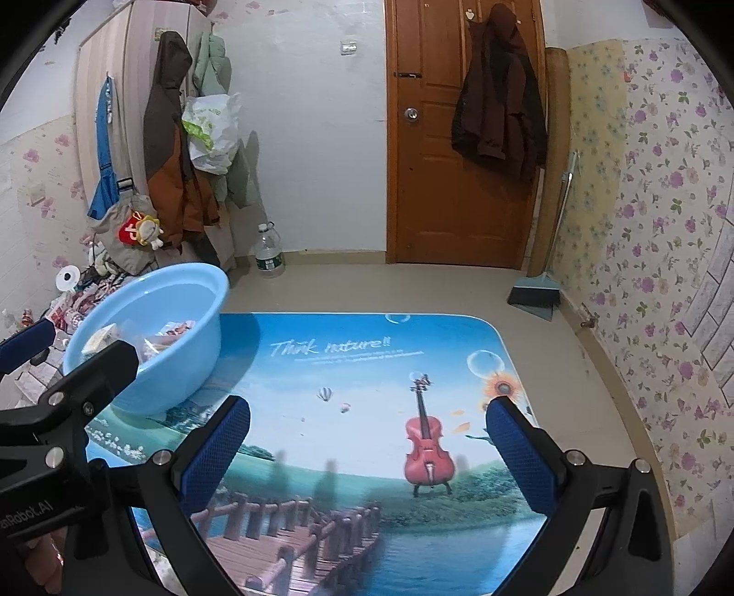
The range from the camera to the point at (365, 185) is 1444 mm.
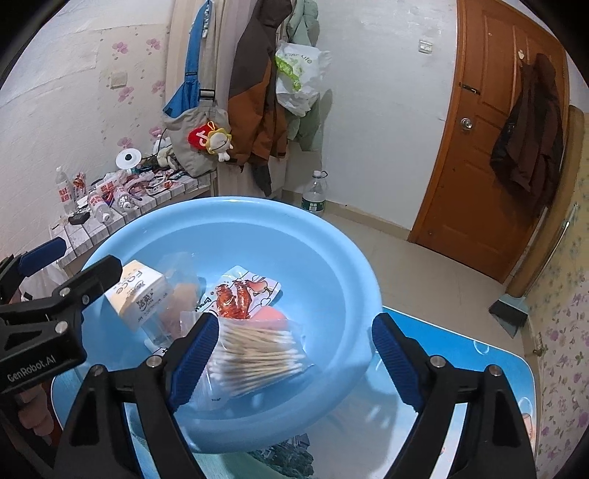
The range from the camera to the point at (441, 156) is 1044 mm.
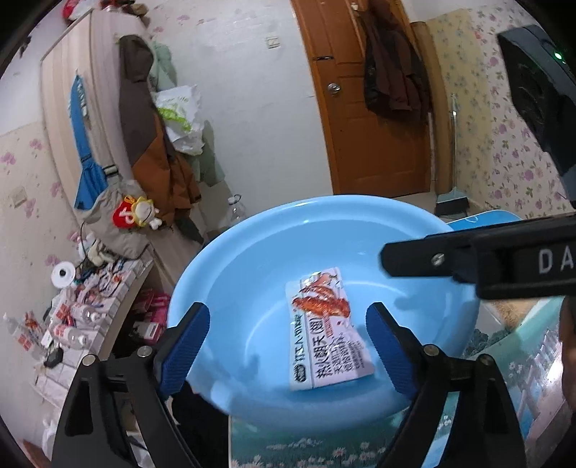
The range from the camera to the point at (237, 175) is 1487 mm.
